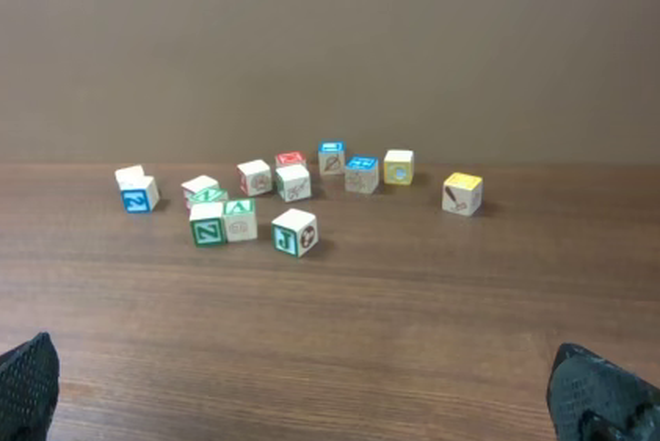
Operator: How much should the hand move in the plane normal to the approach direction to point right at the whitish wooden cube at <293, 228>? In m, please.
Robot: Left by 0.011m, then down by 0.157m
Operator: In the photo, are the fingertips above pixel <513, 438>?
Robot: Yes
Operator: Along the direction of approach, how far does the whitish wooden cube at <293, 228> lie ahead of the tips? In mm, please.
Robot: 325mm
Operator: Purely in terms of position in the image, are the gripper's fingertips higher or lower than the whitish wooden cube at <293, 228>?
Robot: Lower
